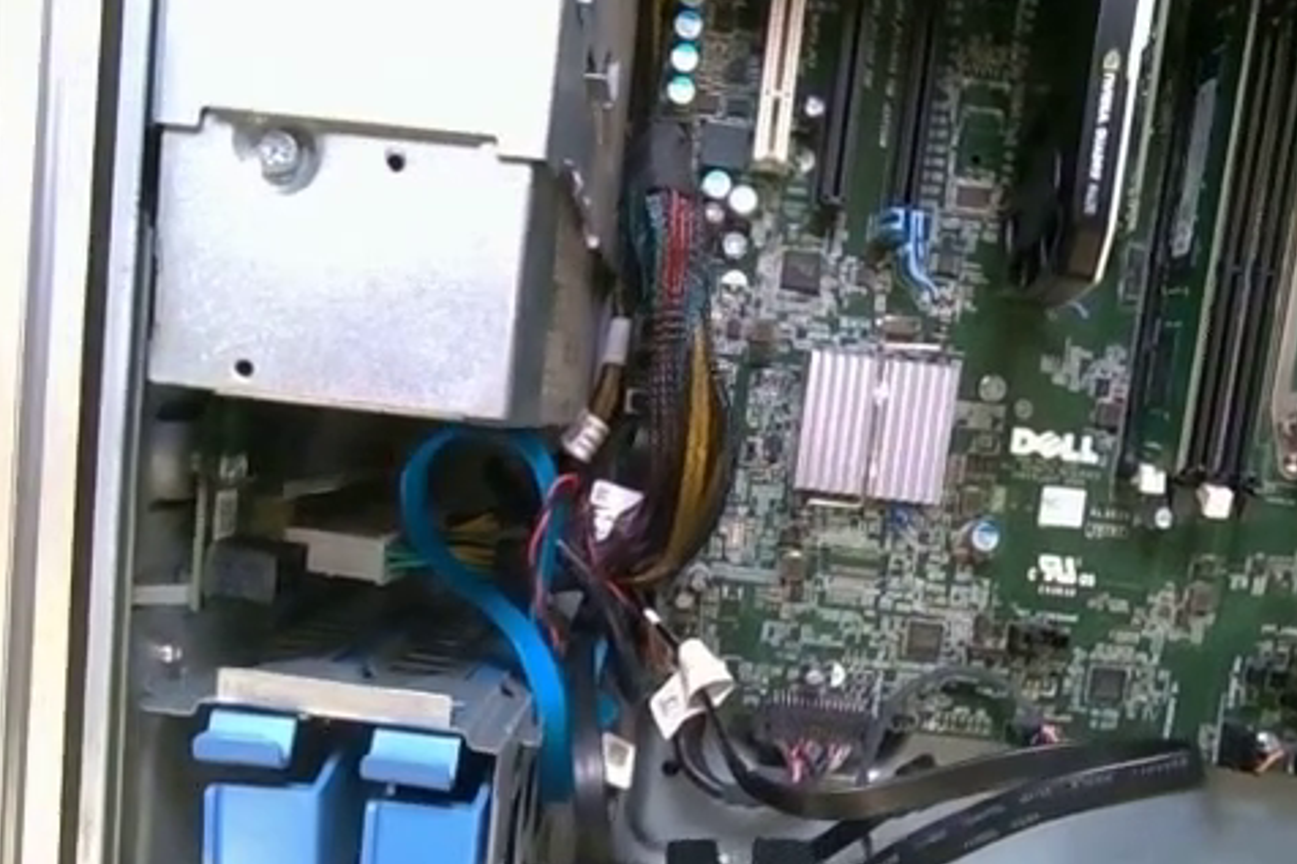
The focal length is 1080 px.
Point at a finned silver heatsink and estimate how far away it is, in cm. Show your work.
Pixel: (878, 412)
Opposite edges: (801, 417), (950, 436)
Apparent size = √((950 − 801)² + (436 − 417)²) = 150 px
Actual size ≈ 4.3 cm
Depth = focal length × actual size ÷ apparent size = 1080 × 4.3 ÷ 150 = 31.0 cm
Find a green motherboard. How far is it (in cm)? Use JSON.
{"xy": [1140, 611], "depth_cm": 32.6}
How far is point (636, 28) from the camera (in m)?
0.288
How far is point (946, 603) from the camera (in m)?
0.327
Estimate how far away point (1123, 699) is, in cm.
33.0
